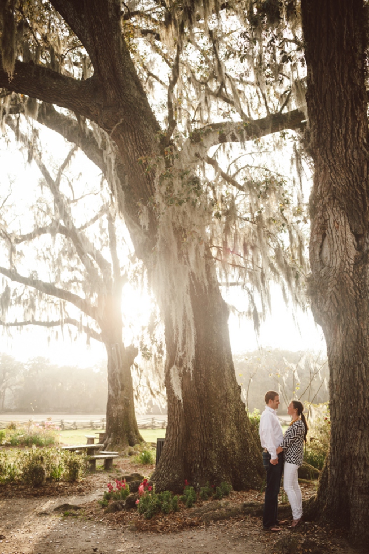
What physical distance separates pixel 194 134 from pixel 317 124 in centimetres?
209

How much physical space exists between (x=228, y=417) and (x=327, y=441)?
2.54 metres

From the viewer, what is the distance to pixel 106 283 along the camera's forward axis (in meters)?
11.4

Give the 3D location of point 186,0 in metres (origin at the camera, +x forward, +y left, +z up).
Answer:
(5.34, -0.03, 3.69)

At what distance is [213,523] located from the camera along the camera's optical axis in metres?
4.23

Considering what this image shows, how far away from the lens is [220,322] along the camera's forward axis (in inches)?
233

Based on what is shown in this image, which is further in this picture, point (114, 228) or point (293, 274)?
point (114, 228)

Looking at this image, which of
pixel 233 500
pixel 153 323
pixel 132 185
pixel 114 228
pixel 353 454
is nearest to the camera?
pixel 353 454

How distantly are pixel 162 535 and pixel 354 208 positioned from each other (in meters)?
3.73

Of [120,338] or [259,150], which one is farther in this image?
[120,338]

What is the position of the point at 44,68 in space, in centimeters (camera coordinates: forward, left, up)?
(587, 205, 306)

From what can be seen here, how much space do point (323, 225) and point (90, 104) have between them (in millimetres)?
3969

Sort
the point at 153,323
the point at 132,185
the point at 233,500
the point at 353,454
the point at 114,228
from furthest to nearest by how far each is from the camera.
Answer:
the point at 114,228, the point at 153,323, the point at 132,185, the point at 233,500, the point at 353,454

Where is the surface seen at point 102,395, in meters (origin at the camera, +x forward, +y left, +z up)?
(33.53, 6.86, -9.96)

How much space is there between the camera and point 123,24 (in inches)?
282

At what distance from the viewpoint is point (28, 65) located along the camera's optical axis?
232 inches

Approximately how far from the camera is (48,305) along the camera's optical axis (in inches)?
498

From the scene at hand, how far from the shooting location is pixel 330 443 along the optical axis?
3656mm

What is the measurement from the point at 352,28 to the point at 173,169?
8.30 ft

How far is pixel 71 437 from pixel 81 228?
27.8 feet

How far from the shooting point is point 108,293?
11.4m

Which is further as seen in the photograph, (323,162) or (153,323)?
(153,323)

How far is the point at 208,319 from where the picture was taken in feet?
19.0
